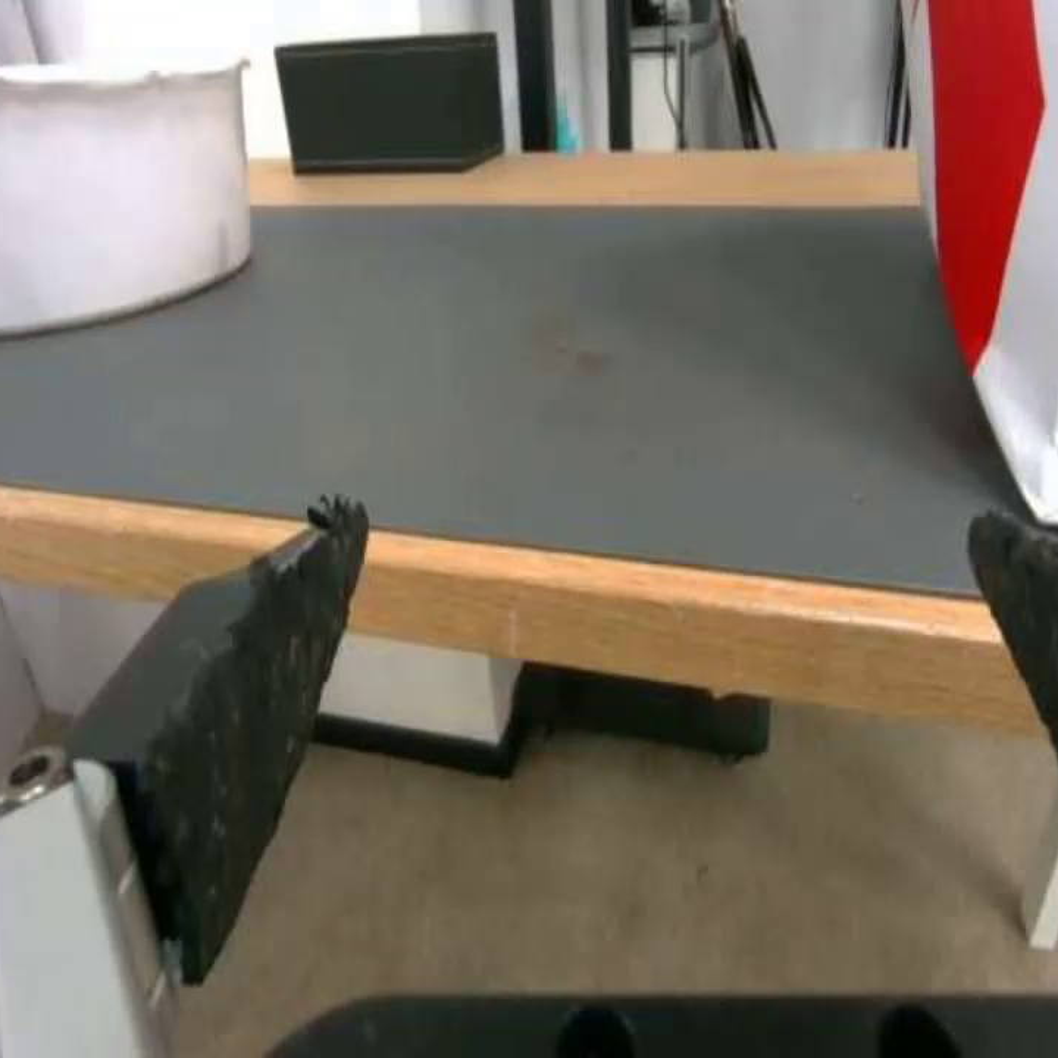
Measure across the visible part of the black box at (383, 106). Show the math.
Real span ~ 22.5 cm
Edge pixels: (285, 113), (500, 99)
Span in pixels = sqrt((500 - 285)**2 + (113 - 99)**2) = 215 px
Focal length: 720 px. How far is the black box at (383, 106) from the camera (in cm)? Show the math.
Depth = focal length * real span / span in pixels = 720 * 22.5 / 215 = 75.3 cm
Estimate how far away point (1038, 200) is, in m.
0.20
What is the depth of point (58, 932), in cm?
5.8
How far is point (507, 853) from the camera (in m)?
1.11
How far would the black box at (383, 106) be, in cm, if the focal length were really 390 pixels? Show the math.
Depth = focal length * real span / span in pixels = 390 * 22.5 / 215 = 40.8 cm
